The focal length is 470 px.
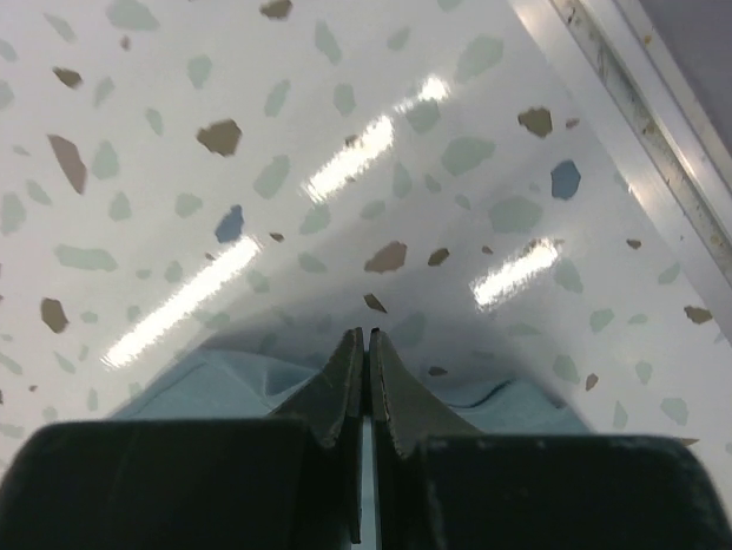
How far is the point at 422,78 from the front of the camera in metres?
0.18

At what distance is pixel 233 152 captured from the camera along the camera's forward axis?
0.20 m

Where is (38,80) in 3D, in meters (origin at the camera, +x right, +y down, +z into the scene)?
(-0.143, -0.085, 0.203)

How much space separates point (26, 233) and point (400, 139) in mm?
186

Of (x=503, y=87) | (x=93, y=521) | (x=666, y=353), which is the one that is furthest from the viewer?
(x=666, y=353)

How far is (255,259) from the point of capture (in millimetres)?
215

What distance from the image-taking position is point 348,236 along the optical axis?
20.7cm

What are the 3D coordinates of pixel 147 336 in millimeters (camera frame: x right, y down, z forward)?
(-110, 31, 234)

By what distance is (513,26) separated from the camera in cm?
17.6

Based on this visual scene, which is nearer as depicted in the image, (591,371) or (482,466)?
(482,466)

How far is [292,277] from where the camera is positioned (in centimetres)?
21.5

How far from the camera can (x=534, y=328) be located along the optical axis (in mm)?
208

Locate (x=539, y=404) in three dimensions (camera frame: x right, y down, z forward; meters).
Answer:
(0.080, 0.060, 0.211)

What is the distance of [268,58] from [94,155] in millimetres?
92

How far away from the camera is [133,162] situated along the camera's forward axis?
0.21 m

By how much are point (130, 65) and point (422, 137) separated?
0.13 m

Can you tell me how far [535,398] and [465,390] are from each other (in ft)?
0.11

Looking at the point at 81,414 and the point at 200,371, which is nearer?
the point at 200,371

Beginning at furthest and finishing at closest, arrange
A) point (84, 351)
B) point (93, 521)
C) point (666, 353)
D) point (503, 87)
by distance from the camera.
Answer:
1. point (84, 351)
2. point (666, 353)
3. point (503, 87)
4. point (93, 521)

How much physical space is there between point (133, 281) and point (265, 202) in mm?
80

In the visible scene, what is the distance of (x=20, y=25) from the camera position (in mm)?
197

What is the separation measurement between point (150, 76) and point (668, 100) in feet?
0.72

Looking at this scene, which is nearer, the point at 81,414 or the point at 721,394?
the point at 721,394
